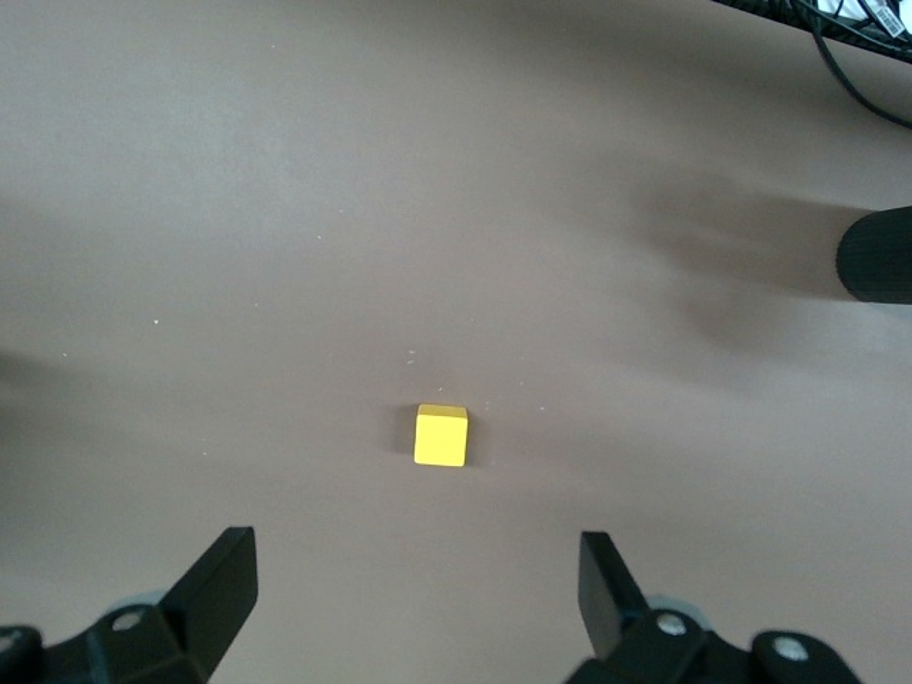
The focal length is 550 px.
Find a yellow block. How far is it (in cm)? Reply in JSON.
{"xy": [442, 428], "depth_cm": 54.3}
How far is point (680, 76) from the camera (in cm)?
55.2
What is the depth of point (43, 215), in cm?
55.4
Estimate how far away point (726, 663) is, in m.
0.10
